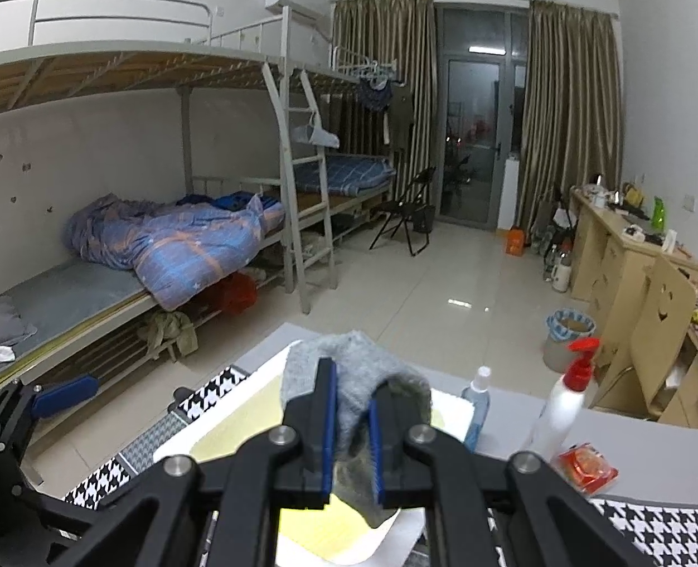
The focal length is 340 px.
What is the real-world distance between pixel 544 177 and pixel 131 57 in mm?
3570

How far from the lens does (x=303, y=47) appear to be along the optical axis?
10.096 feet

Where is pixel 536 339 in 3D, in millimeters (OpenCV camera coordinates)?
(1127, 338, 1826)

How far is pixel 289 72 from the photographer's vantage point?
1.693 m

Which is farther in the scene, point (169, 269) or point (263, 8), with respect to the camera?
point (263, 8)

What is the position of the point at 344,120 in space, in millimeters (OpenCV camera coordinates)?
(-58, -1950, 3763)

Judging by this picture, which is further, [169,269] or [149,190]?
[149,190]

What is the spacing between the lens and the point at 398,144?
3384 mm

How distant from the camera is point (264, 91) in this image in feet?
9.251

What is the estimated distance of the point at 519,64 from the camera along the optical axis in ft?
9.142

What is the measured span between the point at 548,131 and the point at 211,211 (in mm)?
3208

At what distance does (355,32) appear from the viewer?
3.245 meters

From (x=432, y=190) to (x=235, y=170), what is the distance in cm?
219.0

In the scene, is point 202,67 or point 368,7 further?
point 368,7

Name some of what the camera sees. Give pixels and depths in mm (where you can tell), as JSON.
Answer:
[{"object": "red packet", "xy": [587, 467], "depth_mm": 299}, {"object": "spray bottle", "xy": [478, 403]}, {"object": "sock", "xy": [350, 386], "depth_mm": 107}]

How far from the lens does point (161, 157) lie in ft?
6.823

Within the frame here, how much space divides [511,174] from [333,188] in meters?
1.936

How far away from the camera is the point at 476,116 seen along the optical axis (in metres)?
3.272
